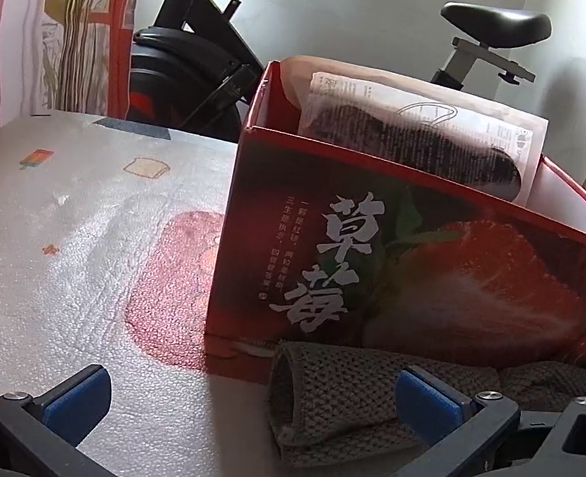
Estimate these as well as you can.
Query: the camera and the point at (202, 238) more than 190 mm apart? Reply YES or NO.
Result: YES
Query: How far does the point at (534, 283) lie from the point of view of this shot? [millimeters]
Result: around 226 mm
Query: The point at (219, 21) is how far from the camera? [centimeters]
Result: around 82.4 cm
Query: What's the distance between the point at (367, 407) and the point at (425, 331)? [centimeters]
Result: around 7.8 cm
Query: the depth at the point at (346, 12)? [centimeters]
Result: around 105.5 cm
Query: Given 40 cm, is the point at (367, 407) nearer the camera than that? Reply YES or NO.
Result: YES
